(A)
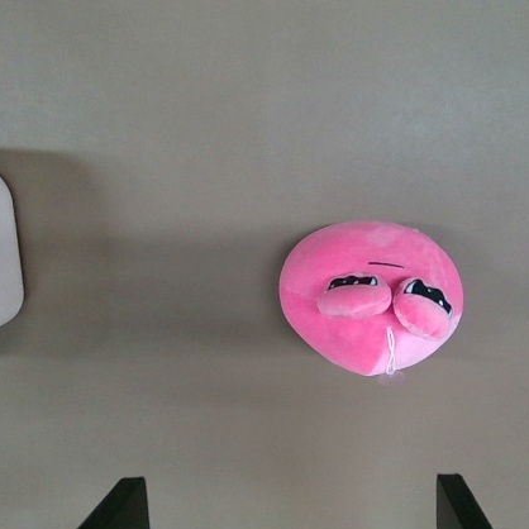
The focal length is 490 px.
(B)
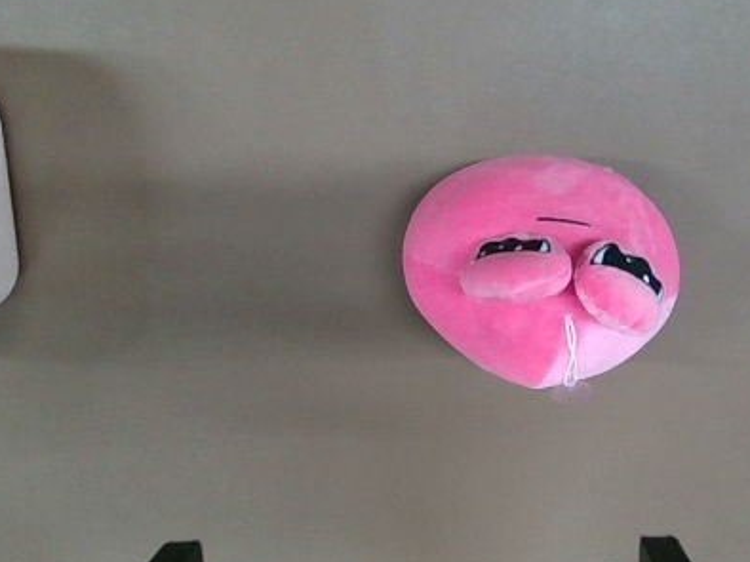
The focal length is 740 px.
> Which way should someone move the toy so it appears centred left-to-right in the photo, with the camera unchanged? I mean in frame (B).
left
